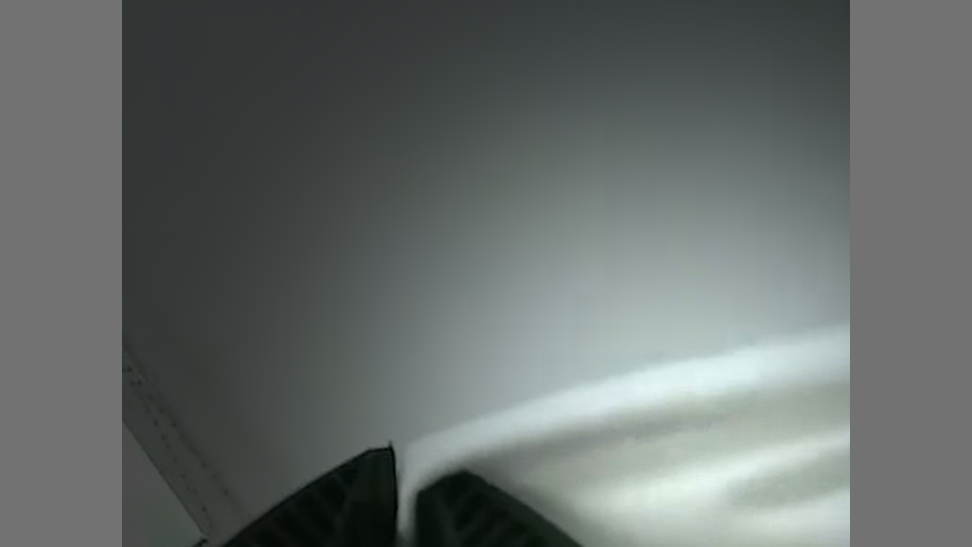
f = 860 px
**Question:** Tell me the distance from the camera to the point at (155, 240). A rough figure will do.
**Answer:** Around 68 cm

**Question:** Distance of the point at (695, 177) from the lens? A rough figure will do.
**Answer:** Around 58 cm

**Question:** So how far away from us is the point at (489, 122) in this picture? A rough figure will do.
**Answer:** Around 61 cm

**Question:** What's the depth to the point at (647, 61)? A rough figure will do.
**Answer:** Around 58 cm

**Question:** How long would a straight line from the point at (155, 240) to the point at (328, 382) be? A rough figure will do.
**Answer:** Around 18 cm

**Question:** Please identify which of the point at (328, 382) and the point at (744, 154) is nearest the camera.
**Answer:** The point at (744, 154)

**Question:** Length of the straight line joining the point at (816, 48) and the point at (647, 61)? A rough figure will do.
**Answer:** Around 10 cm

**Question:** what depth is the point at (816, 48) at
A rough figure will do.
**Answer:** Around 56 cm

